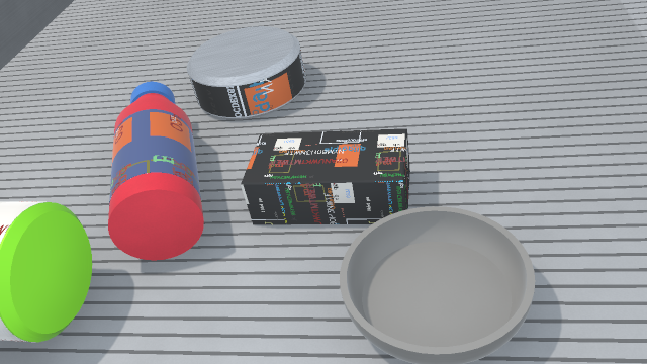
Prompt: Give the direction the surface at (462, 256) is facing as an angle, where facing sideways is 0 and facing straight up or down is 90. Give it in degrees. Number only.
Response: 90

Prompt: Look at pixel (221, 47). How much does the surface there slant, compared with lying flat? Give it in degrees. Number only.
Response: 0

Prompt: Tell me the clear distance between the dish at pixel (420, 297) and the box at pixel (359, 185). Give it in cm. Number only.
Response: 1.1

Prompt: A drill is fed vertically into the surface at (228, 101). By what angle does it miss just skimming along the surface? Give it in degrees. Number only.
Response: 0

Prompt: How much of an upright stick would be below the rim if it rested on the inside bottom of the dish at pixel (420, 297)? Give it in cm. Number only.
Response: 1.6

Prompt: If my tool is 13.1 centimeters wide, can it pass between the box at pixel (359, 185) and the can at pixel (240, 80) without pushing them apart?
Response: no

